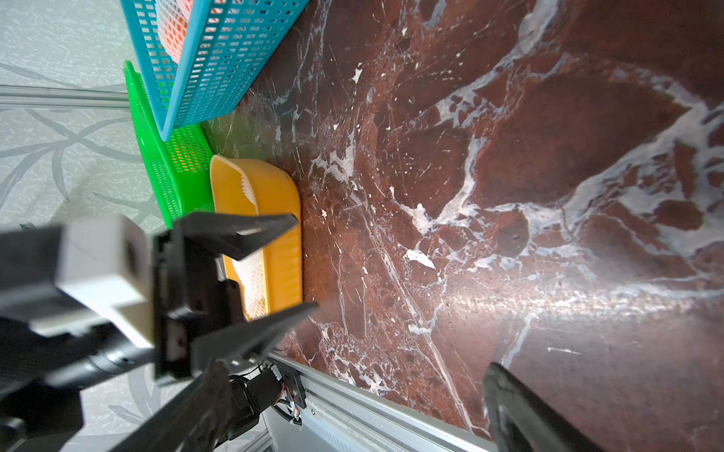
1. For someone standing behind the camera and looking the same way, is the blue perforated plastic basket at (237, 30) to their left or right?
Left.
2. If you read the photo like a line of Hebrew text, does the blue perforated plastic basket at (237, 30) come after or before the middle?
After.
